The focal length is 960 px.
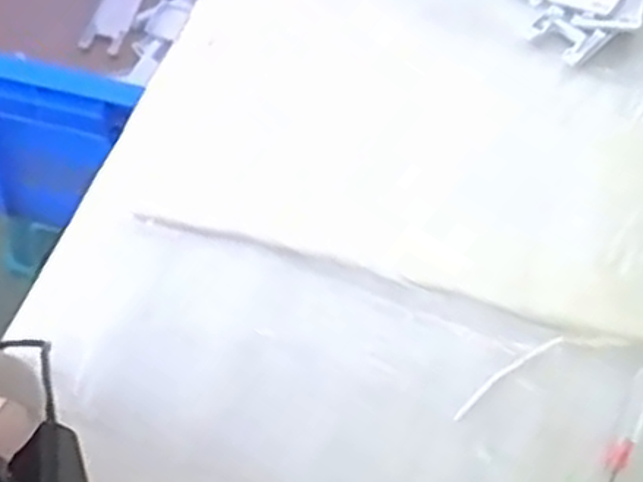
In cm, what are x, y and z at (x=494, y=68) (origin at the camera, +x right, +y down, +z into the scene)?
(10.1, -10.2, 57.3)

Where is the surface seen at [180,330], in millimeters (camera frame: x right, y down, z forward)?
(-69, 44, 468)

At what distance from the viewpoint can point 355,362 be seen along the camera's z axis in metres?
0.473

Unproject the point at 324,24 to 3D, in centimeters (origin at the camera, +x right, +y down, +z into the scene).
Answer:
(0.2, -13.0, 58.1)

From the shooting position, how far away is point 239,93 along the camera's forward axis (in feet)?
1.803

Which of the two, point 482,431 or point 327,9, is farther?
point 327,9

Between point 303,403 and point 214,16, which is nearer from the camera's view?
point 303,403

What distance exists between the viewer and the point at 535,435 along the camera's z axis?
460mm

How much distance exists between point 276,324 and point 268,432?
56mm

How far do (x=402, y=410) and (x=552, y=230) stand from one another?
5.04 inches

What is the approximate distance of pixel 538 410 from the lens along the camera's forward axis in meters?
0.466

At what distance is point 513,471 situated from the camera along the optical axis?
452mm

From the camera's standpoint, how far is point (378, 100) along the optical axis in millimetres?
548

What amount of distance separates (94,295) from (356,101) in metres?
0.186

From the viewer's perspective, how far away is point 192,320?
18.61 inches

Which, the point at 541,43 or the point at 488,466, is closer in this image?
the point at 488,466

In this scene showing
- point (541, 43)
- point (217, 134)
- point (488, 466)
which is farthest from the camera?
point (541, 43)

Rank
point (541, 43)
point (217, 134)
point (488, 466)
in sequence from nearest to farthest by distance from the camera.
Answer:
point (488, 466) → point (217, 134) → point (541, 43)

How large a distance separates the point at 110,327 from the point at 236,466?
9.2 centimetres

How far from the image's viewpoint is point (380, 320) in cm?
48.7

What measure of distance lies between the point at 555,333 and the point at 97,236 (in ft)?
0.779

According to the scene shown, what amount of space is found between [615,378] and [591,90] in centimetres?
18.5

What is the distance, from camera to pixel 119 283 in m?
0.480
